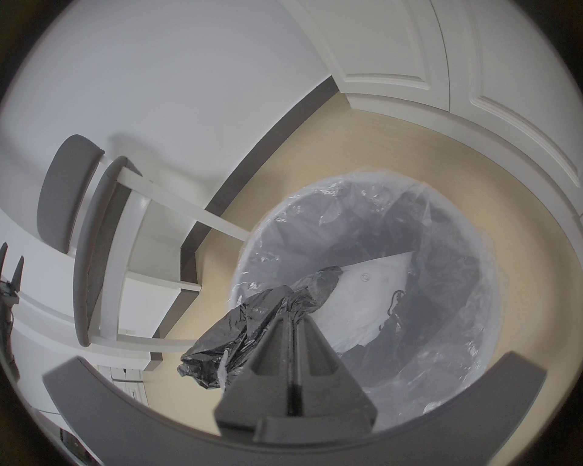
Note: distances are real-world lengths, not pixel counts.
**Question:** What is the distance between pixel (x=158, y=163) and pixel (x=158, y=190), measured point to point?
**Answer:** 47.7 cm

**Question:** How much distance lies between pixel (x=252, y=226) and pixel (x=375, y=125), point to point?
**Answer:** 57.1 cm

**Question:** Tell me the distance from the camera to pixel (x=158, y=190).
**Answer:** 21.3 cm

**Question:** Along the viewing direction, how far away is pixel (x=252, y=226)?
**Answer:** 59.5 cm

